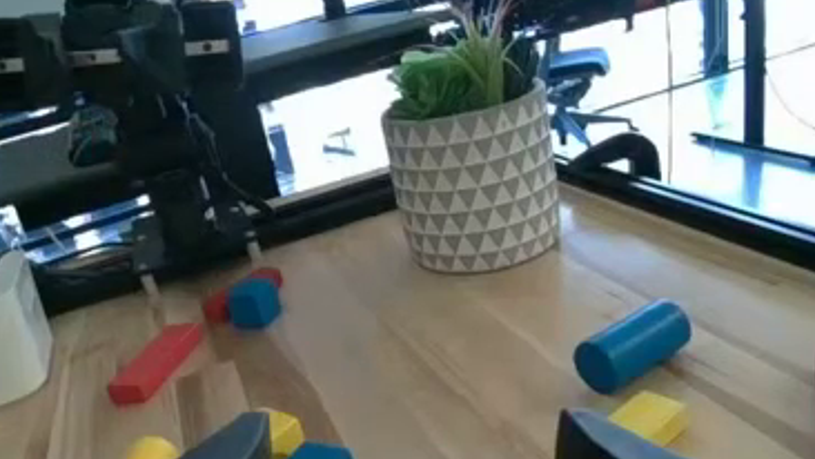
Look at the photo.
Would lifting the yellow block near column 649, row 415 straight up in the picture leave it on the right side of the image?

yes

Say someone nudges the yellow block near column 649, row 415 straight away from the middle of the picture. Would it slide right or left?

right

